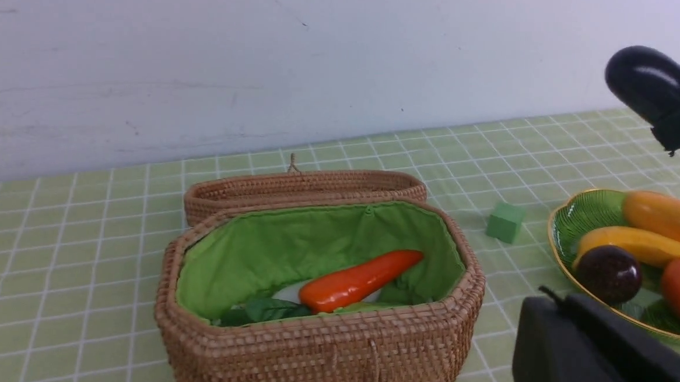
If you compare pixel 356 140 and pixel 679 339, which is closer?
pixel 679 339

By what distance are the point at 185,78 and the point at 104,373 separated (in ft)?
1.337

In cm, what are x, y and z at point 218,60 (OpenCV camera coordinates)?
(-16.8, -18.1, 73.7)

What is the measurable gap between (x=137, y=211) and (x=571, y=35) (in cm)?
72.6

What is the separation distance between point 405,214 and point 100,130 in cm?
47.6

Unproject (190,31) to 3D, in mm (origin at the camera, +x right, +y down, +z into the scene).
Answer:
(-196, -209, 703)

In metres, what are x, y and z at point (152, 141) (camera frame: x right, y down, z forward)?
(-0.273, -0.072, 0.779)

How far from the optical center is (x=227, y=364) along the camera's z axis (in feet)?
1.232

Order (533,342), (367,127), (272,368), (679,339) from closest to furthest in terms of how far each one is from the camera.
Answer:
(533,342), (272,368), (679,339), (367,127)

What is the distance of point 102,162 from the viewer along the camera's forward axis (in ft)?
2.542

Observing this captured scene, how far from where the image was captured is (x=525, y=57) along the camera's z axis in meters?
0.872

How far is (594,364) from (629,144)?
35.49 inches

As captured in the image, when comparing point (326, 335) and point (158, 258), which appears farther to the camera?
point (158, 258)

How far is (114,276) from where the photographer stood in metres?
0.596

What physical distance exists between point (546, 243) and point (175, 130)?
0.537m

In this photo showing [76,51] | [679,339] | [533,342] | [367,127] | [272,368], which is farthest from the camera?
[367,127]

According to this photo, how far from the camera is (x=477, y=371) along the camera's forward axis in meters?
0.500

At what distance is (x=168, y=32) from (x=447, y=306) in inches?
20.26

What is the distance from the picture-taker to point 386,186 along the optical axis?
0.619m

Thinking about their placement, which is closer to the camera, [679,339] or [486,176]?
[679,339]

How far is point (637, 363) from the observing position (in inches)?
3.44

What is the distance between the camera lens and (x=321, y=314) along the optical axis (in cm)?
39.7

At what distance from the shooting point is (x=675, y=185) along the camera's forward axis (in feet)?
2.527
